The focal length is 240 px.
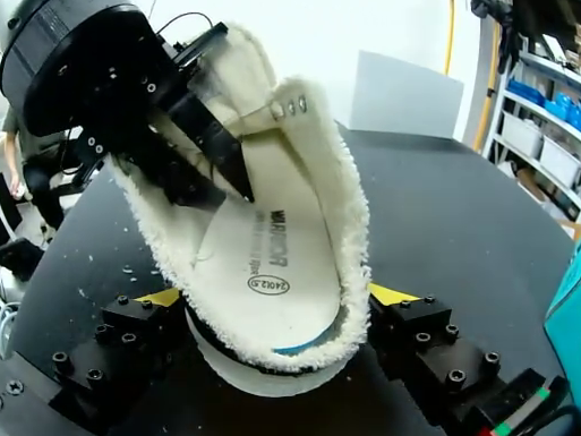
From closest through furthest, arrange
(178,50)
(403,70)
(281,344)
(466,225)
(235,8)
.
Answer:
(281,344) < (178,50) < (466,225) < (403,70) < (235,8)

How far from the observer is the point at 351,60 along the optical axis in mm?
323

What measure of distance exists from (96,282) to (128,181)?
0.072 meters

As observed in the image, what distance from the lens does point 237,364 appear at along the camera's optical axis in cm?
7.3

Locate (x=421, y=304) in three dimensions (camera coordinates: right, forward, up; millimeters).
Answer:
(49, 76, -33)

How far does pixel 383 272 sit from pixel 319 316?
0.248ft

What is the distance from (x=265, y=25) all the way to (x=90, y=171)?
62.80 inches

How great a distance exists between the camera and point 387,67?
1.053 feet

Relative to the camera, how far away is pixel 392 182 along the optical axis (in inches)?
9.58

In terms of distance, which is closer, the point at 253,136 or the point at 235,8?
the point at 253,136

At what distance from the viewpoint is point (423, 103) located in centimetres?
37.7

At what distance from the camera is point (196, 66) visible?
11.5 cm

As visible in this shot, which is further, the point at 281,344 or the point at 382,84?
the point at 382,84

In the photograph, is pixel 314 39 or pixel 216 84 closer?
pixel 216 84

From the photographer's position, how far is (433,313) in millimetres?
68

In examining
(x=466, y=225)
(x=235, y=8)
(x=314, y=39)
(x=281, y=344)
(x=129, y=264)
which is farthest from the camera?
(x=314, y=39)

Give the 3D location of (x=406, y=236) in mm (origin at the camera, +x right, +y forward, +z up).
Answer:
(92, 175, -15)

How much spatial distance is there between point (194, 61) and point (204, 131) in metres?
0.045

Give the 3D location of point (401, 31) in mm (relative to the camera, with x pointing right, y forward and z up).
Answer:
(871, 1255, 1391)

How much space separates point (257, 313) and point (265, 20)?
1.663 m

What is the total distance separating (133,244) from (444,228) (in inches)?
10.04

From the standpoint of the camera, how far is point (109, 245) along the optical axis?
139 mm

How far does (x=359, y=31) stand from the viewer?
1.250 metres
